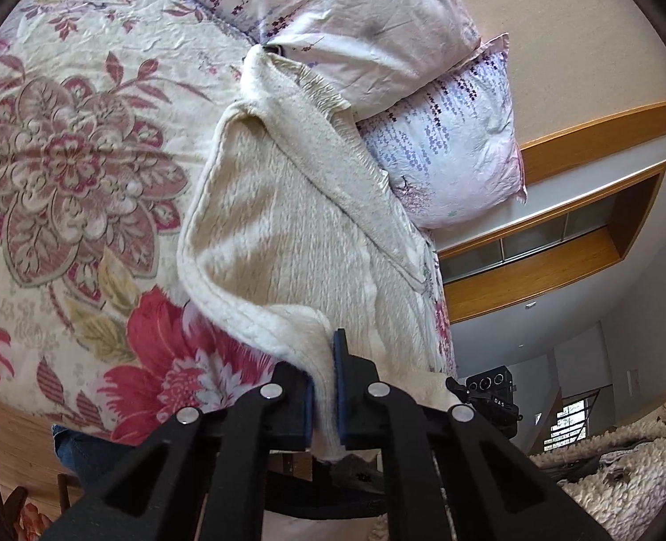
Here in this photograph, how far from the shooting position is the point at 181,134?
146 mm

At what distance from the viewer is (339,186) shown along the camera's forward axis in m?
0.31

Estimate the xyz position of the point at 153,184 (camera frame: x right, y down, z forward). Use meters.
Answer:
(-0.100, -0.049, 0.123)

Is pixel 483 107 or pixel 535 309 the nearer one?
pixel 483 107

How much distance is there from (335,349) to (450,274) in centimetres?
195.0

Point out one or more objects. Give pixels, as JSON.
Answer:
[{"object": "floral quilted bed cover", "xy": [74, 173]}, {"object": "cream cable-knit sweater", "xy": [291, 248]}]

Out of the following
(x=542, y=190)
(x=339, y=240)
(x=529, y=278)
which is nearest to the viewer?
(x=339, y=240)

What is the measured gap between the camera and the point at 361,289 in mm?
282

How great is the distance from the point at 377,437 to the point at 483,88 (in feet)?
1.96

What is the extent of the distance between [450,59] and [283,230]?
423 millimetres

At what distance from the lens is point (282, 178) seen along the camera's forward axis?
8.75 inches

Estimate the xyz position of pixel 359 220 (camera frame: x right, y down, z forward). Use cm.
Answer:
(3.4, -6.2, 33.5)

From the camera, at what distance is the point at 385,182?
51.6cm

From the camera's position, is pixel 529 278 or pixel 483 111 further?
pixel 529 278

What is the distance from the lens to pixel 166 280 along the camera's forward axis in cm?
12.0

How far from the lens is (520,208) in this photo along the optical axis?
78.4 cm

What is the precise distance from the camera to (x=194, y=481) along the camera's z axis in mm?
47

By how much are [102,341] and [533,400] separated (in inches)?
198.43
